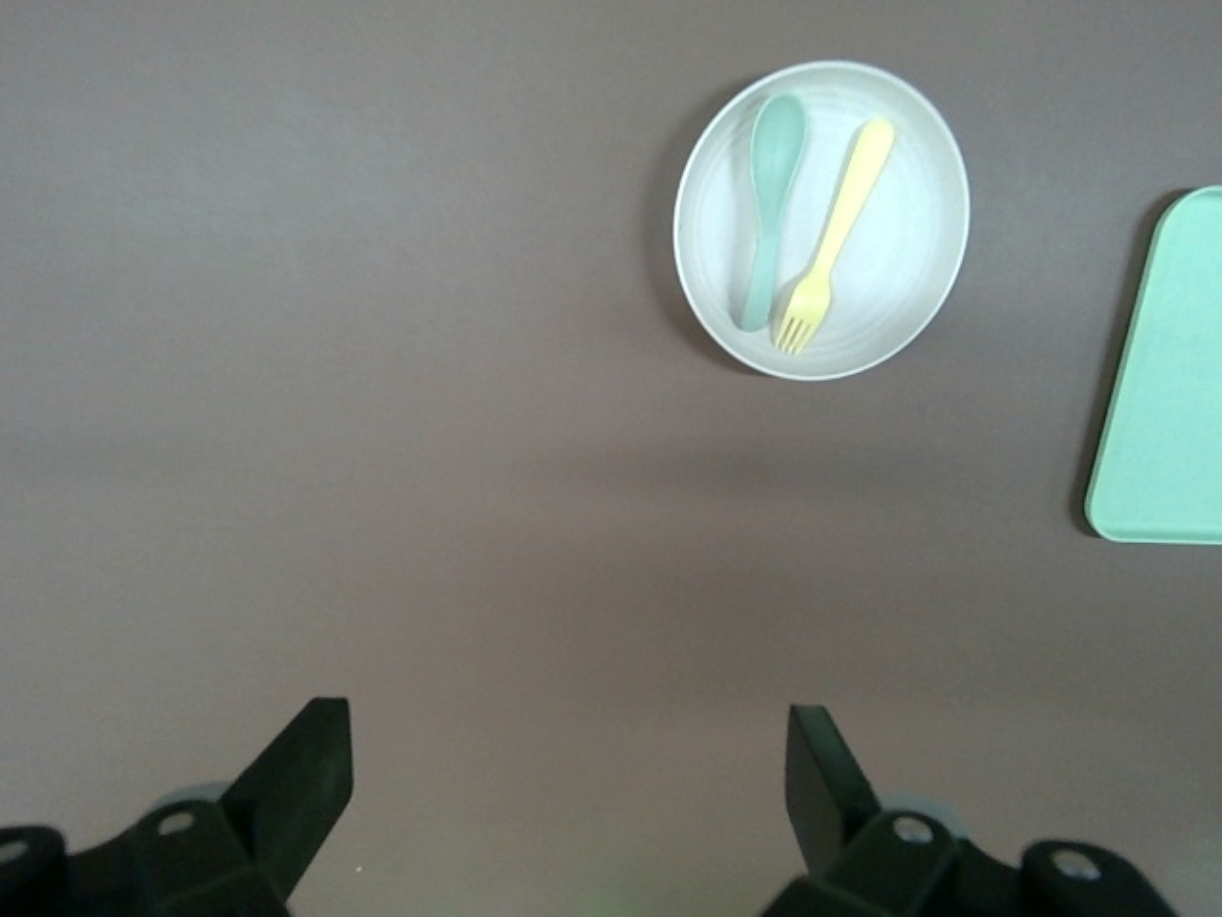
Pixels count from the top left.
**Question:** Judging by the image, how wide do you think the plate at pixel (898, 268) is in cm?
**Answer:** approx. 19.8 centimetres

